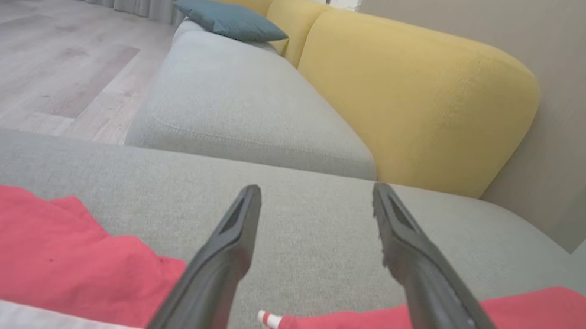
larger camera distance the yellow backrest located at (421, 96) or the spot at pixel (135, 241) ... the yellow backrest located at (421, 96)
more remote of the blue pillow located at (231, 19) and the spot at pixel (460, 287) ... the blue pillow located at (231, 19)
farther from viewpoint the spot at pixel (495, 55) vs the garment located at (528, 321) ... the spot at pixel (495, 55)
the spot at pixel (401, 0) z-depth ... 134.5 cm
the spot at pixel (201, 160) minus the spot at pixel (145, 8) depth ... -271.5 cm
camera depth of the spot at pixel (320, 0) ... 229.6 cm
